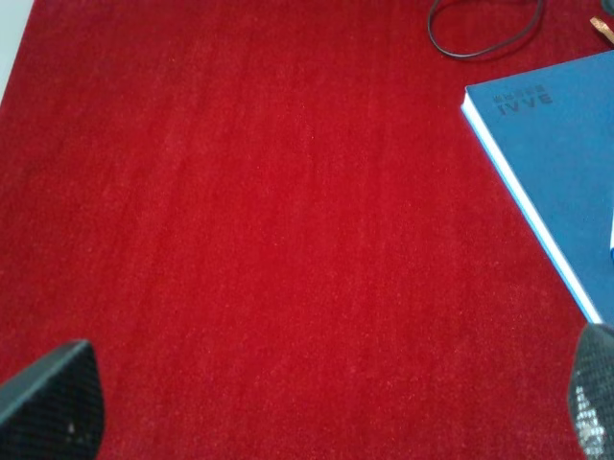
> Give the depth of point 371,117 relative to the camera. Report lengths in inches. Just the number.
18
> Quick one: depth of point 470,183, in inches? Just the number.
16
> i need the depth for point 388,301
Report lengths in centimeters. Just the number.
37
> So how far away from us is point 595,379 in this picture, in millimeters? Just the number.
108
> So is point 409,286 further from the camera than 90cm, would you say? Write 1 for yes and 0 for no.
0
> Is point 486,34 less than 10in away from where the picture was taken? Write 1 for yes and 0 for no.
0
